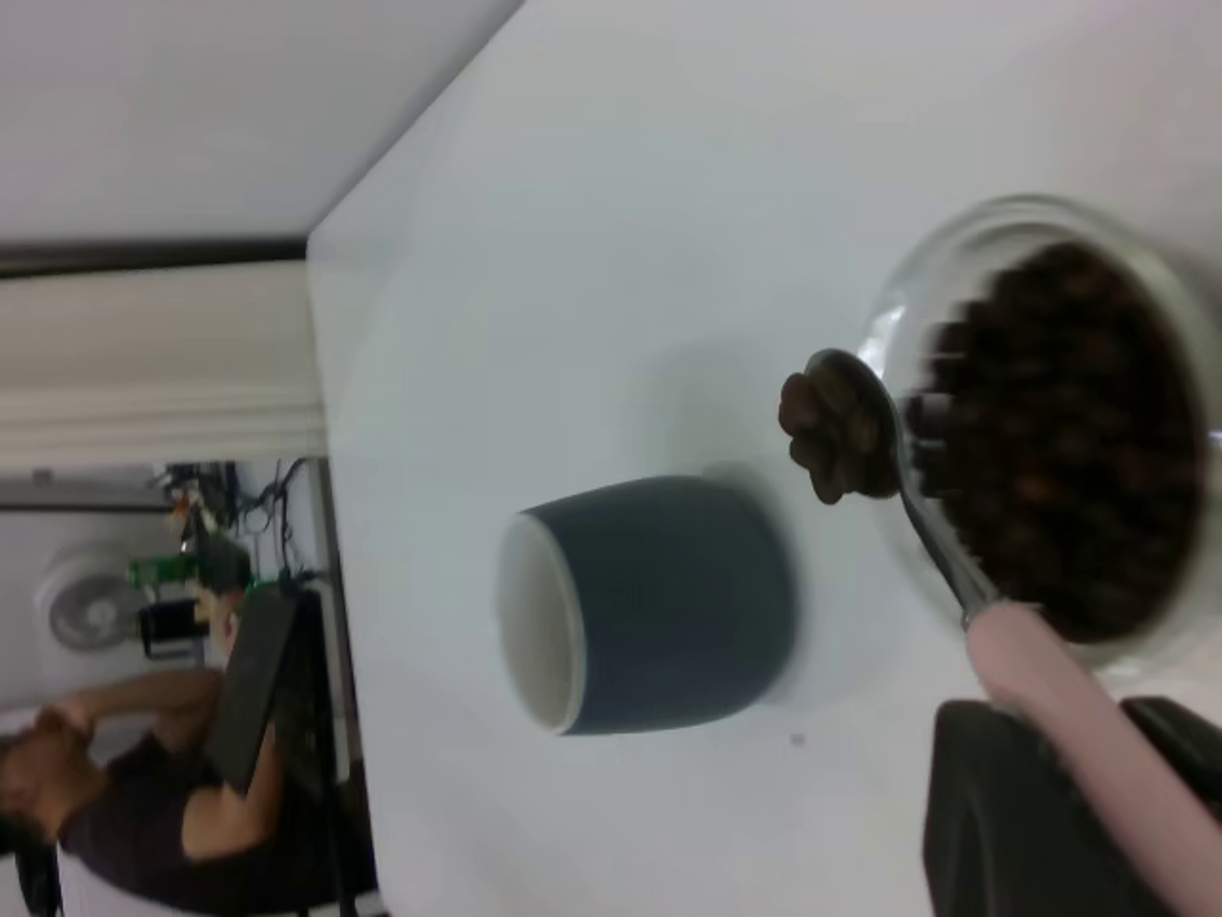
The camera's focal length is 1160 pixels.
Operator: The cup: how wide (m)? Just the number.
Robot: 0.111
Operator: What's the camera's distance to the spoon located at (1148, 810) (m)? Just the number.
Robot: 0.112
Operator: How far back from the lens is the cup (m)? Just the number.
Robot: 0.384
